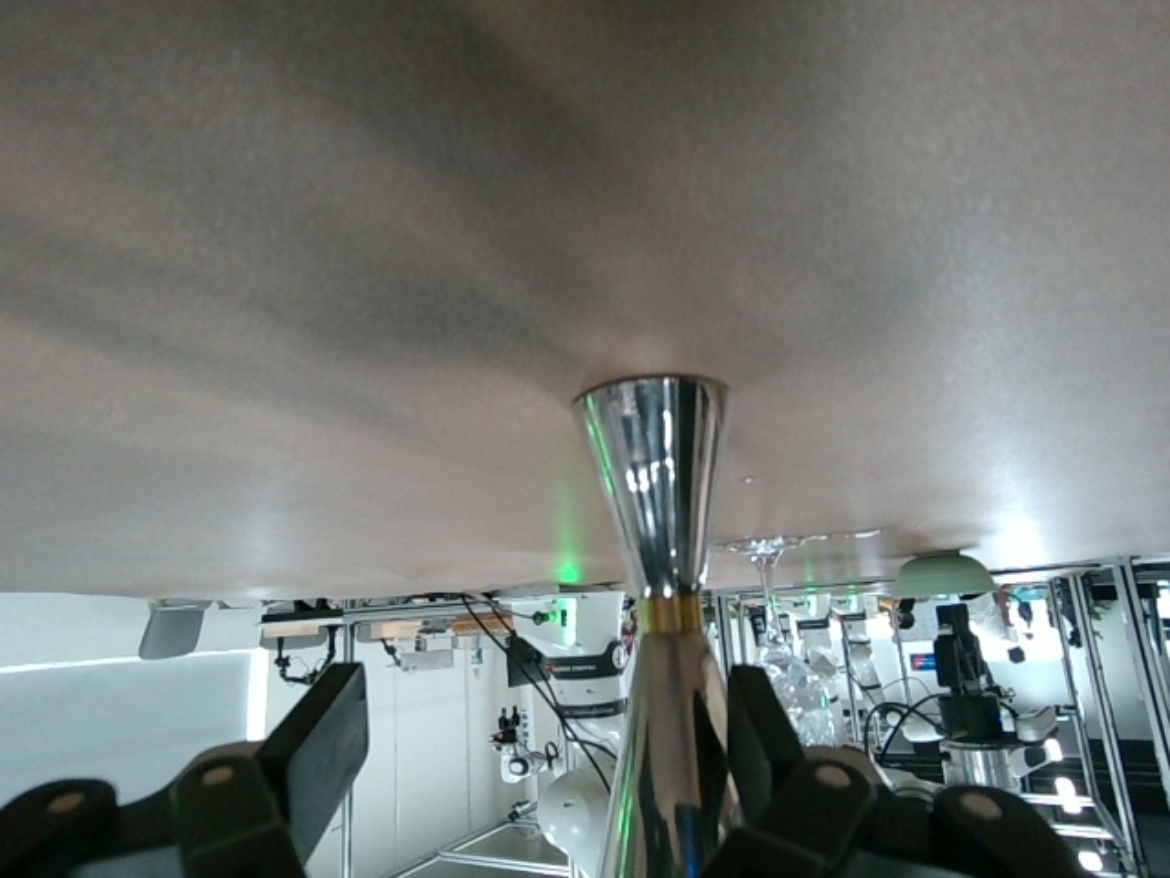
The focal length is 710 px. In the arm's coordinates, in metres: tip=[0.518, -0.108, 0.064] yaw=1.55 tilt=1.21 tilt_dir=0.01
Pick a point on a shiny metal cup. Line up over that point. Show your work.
Shiny metal cup: at (651, 428)
Going straight down, the gripper lands at: (527, 415)
Gap right in the image ~ 0.030 m
Gap up in the image ~ 0.020 m
Image right, in the arm's axes = (cos(yaw), sin(yaw)) = (cos(1.55), sin(1.55)) = (0.021, 1.000)
Image up, in the arm's axes = (-sin(yaw), cos(yaw)) = (-1.000, 0.021)
Move = gap right * image right + gap up * image up = 0.030 * (0.021, 1.000) + 0.020 * (-1.000, 0.021) = (-0.019, 0.030) m
Target = tip + move = (0.518, -0.108) + (-0.019, 0.030) = (0.499, -0.078) m
Distance to move = sqrt((-0.019)**2 + 0.030**2) = 0.036 m
Already lined up (within 0.02 m)? 0.036 >= 0.02, so no
